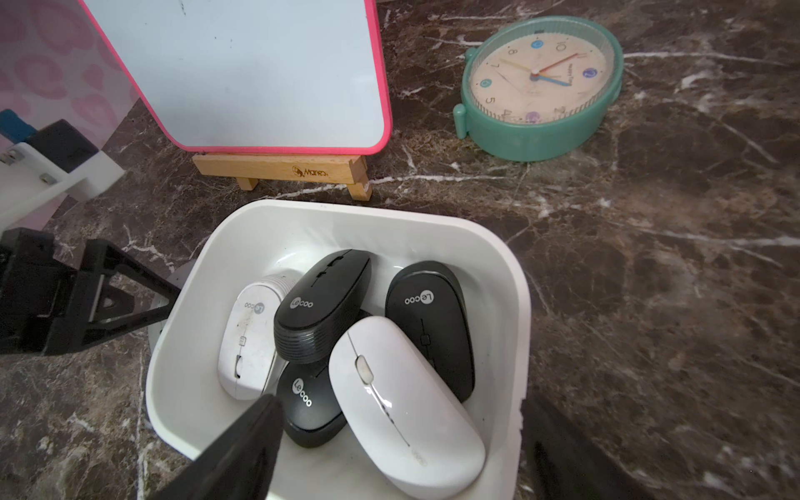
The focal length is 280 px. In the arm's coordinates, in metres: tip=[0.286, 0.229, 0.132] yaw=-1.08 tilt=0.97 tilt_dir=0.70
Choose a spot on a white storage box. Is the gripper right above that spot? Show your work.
White storage box: at (273, 235)
Going straight down, the gripper lands at: (433, 410)
Error right in the image ≈ -0.141 m
Error up in the image ≈ 0.129 m
Image right, in the arm's axes = (cos(yaw), sin(yaw)) = (cos(-1.08), sin(-1.08)) = (0.471, -0.882)
Image up, in the arm's axes = (-sin(yaw), cos(yaw)) = (0.882, 0.471)
Move = error right * image right + error up * image up = -0.141 * (0.471, -0.882) + 0.129 * (0.882, 0.471) = (0.047, 0.185) m
Target = tip + move = (0.286, 0.229) + (0.047, 0.185) = (0.333, 0.414) m
Distance to move = sqrt(0.047^2 + 0.185^2) = 0.191 m
Lined up (within 0.02 m)? 0.191 >= 0.02, so no
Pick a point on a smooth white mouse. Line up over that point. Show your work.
Smooth white mouse: at (409, 421)
Going straight down, the gripper lands at: (433, 410)
Error right in the image ≈ -0.014 m
Error up in the image ≈ -0.005 m
Image right, in the arm's axes = (cos(yaw), sin(yaw)) = (cos(-1.08), sin(-1.08)) = (0.471, -0.882)
Image up, in the arm's axes = (-sin(yaw), cos(yaw)) = (0.882, 0.471)
Move = error right * image right + error up * image up = -0.014 * (0.471, -0.882) + (-0.005) * (0.882, 0.471) = (-0.011, 0.010) m
Target = tip + move = (0.286, 0.229) + (-0.011, 0.010) = (0.275, 0.239) m
Distance to move = sqrt((-0.011)^2 + 0.010^2) = 0.015 m
Lined up before moving (within 0.02 m)? 0.015 < 0.02, so yes
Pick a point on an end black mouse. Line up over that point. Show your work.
End black mouse: at (426, 308)
Going straight down, the gripper lands at: (433, 410)
Error right in the image ≈ -0.005 m
Error up in the image ≈ 0.058 m
Image right, in the arm's axes = (cos(yaw), sin(yaw)) = (cos(-1.08), sin(-1.08)) = (0.471, -0.882)
Image up, in the arm's axes = (-sin(yaw), cos(yaw)) = (0.882, 0.471)
Move = error right * image right + error up * image up = -0.005 * (0.471, -0.882) + 0.058 * (0.882, 0.471) = (0.049, 0.032) m
Target = tip + move = (0.286, 0.229) + (0.049, 0.032) = (0.335, 0.261) m
Distance to move = sqrt(0.049^2 + 0.032^2) = 0.059 m
Lined up before moving (within 0.02 m)? 0.059 >= 0.02, so no
